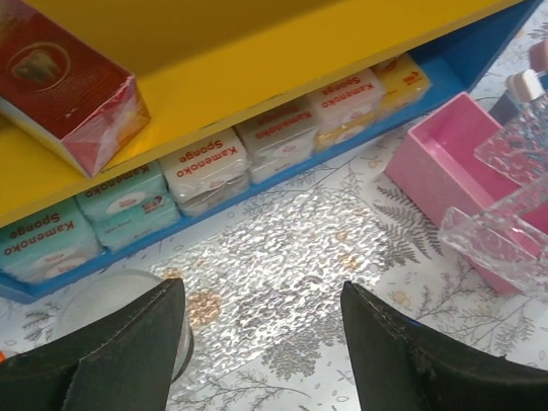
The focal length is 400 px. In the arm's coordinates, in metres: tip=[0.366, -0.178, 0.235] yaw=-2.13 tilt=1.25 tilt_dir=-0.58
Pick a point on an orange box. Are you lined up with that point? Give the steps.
Orange box: pixel (79, 102)
Going straight down, the gripper lands at: (251, 351)
Gap right in the picture ~ -0.095 m
Gap up in the picture ~ 0.105 m
Picture right, in the arm's axes = (cos(yaw), sin(yaw)) = (cos(-2.13), sin(-2.13)) = (-0.531, -0.848)
Picture up, in the arm's axes = (-sin(yaw), cos(yaw)) = (0.848, -0.531)
Move = gap right * picture right + gap up * picture up = -0.095 * (-0.531, -0.848) + 0.105 * (0.848, -0.531) = (0.139, 0.025) m
Target = tip + move = (0.366, -0.178) + (0.139, 0.025) = (0.505, -0.153) m
Length of the move = sqrt(0.139**2 + 0.025**2) = 0.141 m
Lined up (within 0.02 m)? 0.141 >= 0.02, so no
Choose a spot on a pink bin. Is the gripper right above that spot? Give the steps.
Pink bin: pixel (435, 167)
Going straight down, the gripper lands at: (251, 351)
Gap right in the picture ~ 0.153 m
Gap up in the picture ~ 0.146 m
Picture right, in the arm's axes = (cos(yaw), sin(yaw)) = (cos(-2.13), sin(-2.13)) = (-0.531, -0.848)
Picture up, in the arm's axes = (-sin(yaw), cos(yaw)) = (0.848, -0.531)
Move = gap right * picture right + gap up * picture up = 0.153 * (-0.531, -0.848) + 0.146 * (0.848, -0.531) = (0.043, -0.207) m
Target = tip + move = (0.366, -0.178) + (0.043, -0.207) = (0.409, -0.385) m
Length of the move = sqrt(0.043**2 + (-0.207)**2) = 0.211 m
Lined up (within 0.02 m)? 0.211 >= 0.02, so no
